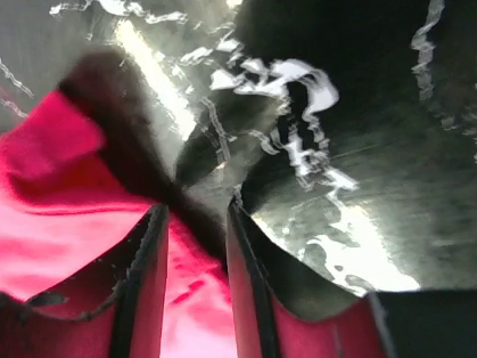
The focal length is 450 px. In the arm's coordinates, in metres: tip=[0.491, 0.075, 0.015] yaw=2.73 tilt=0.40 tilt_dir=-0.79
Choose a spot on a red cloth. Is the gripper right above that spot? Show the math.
Red cloth: pixel (48, 208)
Going straight down, the gripper lands at: (200, 203)
Gap right in the image ≈ -0.041 m
Gap up in the image ≈ 0.008 m
Image right, in the arm's axes = (cos(yaw), sin(yaw)) = (cos(2.73), sin(2.73)) = (-0.916, 0.400)
Image up, in the arm's axes = (-sin(yaw), cos(yaw)) = (-0.400, -0.916)
Move = gap right * image right + gap up * image up = -0.041 * (-0.916, 0.400) + 0.008 * (-0.400, -0.916) = (0.034, -0.024) m
Target = tip + move = (0.491, 0.075) + (0.034, -0.024) = (0.525, 0.051) m
Length of the move = sqrt(0.034^2 + (-0.024)^2) = 0.042 m
Lined up (within 0.02 m)? 0.042 >= 0.02, so no
